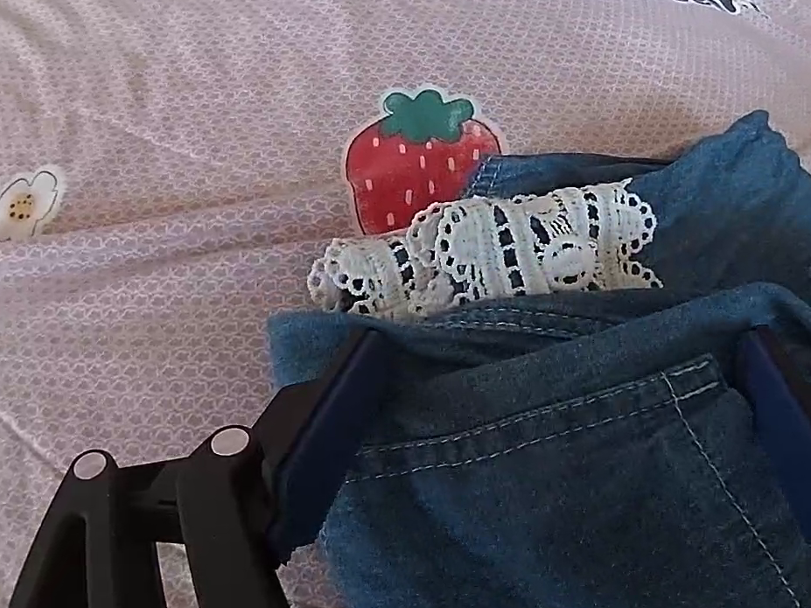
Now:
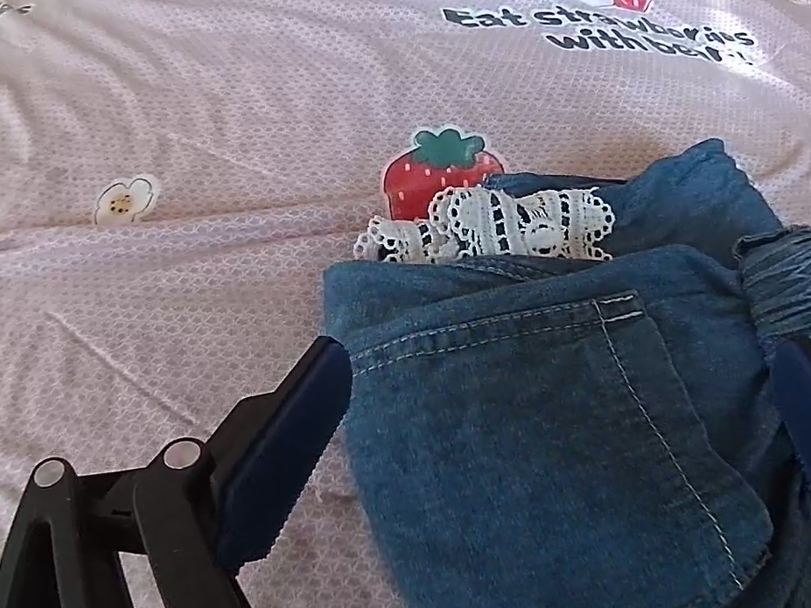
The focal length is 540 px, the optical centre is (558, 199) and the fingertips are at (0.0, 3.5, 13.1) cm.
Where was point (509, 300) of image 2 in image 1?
[547, 383]
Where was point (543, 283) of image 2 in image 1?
[587, 348]
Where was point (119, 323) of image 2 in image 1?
[22, 376]
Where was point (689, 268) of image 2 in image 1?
[775, 315]
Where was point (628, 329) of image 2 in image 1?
[710, 410]
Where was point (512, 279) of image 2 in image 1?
[539, 337]
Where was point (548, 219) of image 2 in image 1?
[573, 234]
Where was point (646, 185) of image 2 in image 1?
[692, 173]
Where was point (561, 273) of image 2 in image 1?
[603, 322]
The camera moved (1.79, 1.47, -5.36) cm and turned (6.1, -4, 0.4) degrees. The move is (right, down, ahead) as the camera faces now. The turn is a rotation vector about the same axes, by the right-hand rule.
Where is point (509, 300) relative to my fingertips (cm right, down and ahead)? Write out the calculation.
Match in image 1: (547, 383)
Lens distortion: small
Corrected for the turn = (547, 383) rotated by (-6.1, 4, -0.4) degrees = (587, 450)
Shift in y = 450 - 300 = 150 px
Pixels from centre = 450 - 199 = 251 px
Depth = (focal length * move down - pixels from centre * move ahead) / shift = (540 * 1.47 - 251 * (-5.36)) / 150 = (793.8 - (-1345.36)) / 150 = 2139.16 / 150 = 14.3 cm
Right of the camera = (x - centre x) * depth / focal length = (509 - 558) * 14.3 / 540 = -1.3 cm
Down from the camera = (y - centre y) * depth / focal length = (300 - 199) * 14.3 / 540 = 2.7 cm
From the fingertips = (right, down, depth) - fingertips = (-1.3, 2.7, 14.3) - (0.0, 3.5, 13.1) = (-1.3, -0.8, 1.2) cm
Between the fingers? maybe
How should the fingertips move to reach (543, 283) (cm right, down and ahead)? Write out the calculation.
Match in image 1: (587, 348)
Lens distortion: small
Corrected for the turn = (587, 348) rotated by (-6.1, 4, -0.4) degrees = (628, 413)
Shift in y = 413 - 283 = 130 px
Pixels from centre = 413 - 199 = 214 px
Depth = (focal length * move down - pixels from centre * move ahead) / shift = (540 * 1.47 - 214 * (-5.36)) / 130 = (793.8 - (-1147.04)) / 130 = 1940.84 / 130 = 14.9 cm
Right of the camera = (x - centre x) * depth / focal length = (543 - 558) * 14.9 / 540 = -0.4 cm
Down from the camera = (y - centre y) * depth / focal length = (283 - 199) * 14.9 / 540 = 2.3 cm
From the fingertips = (right, down, depth) - fingertips = (-0.4, 2.3, 14.9) - (0.0, 3.5, 13.1) = (-0.4, -1.2, 1.8) cm
Between the fingers? no
